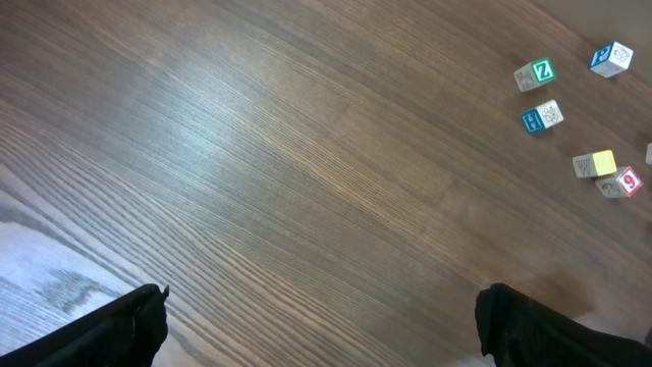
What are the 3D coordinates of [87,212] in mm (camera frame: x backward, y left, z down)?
(-364, 267, 31)

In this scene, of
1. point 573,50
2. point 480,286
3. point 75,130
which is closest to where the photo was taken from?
point 75,130

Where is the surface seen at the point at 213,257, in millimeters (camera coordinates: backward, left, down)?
(-377, 129, 83)

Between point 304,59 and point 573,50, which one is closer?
point 304,59

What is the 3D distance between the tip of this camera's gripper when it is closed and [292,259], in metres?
0.30

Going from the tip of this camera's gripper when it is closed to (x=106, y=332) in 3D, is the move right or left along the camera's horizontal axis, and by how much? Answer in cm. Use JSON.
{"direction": "left", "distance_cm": 4.7}

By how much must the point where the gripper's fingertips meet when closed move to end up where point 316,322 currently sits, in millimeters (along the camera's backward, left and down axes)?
(-289, 11, 127)

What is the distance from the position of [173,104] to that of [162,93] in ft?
0.06

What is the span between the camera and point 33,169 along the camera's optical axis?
1.187 ft

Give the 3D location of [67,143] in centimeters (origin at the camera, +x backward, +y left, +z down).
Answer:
(-36.9, 29.2, -4.7)

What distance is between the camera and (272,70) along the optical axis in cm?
40.9

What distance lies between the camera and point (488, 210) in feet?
1.41

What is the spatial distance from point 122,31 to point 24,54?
10.8 centimetres

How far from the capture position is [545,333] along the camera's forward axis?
0.07 meters

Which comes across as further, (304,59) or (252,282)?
(304,59)

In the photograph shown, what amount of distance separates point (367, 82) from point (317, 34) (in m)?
0.09

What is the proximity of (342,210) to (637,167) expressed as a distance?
43.3cm

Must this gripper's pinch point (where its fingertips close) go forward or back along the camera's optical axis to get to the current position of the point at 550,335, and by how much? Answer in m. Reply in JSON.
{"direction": "back", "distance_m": 0.026}

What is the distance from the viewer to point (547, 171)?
447 mm

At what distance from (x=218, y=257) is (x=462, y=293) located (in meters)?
0.30

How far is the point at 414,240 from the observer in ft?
1.35

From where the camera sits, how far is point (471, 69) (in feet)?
1.47

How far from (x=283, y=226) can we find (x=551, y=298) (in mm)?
360

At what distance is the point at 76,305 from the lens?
1.162 feet

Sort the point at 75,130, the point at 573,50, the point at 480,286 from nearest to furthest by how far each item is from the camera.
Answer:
the point at 75,130, the point at 480,286, the point at 573,50

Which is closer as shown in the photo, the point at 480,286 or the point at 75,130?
the point at 75,130

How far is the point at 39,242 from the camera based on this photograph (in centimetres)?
35.5
